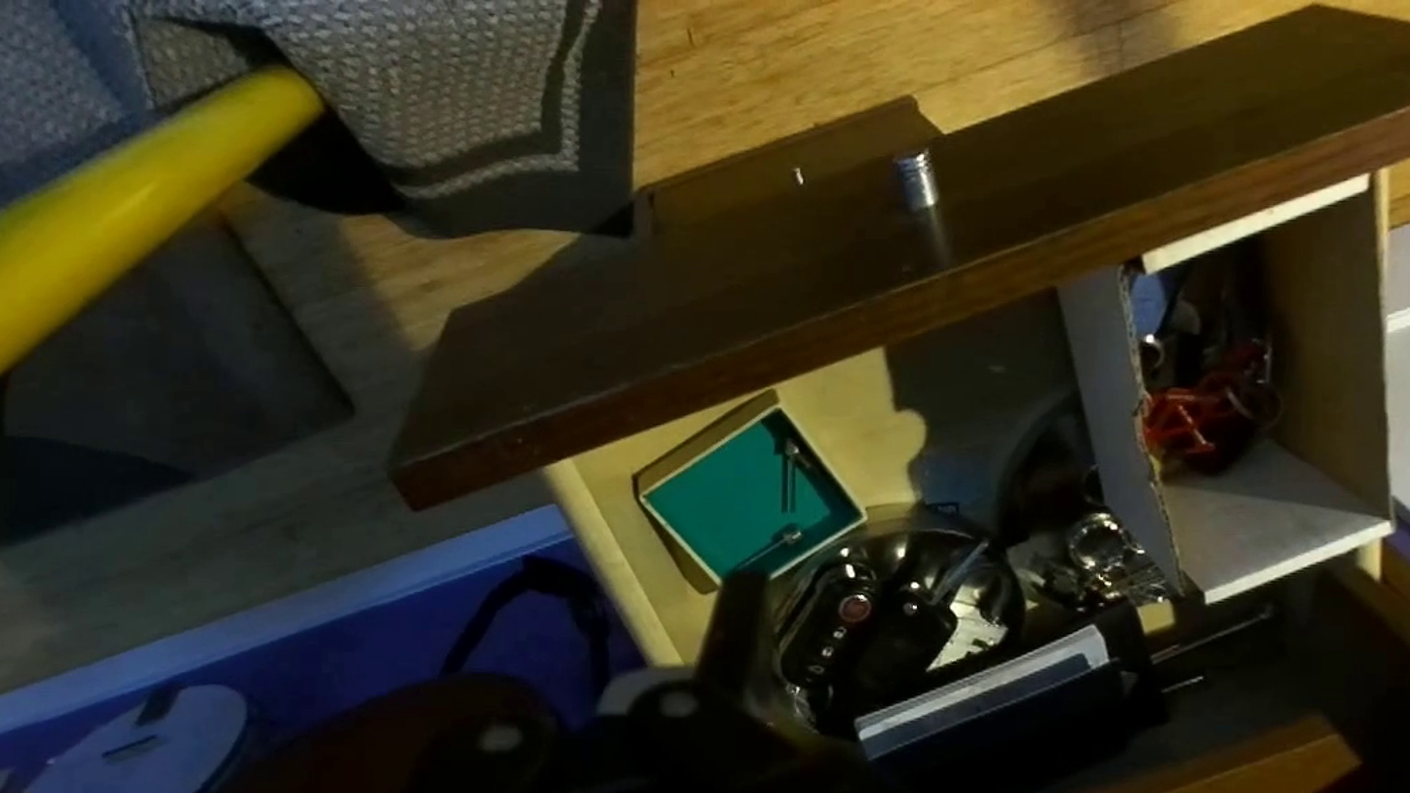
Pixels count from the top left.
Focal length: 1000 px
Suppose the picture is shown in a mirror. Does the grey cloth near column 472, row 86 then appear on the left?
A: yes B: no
B: no
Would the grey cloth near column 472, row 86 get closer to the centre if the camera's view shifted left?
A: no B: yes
B: yes
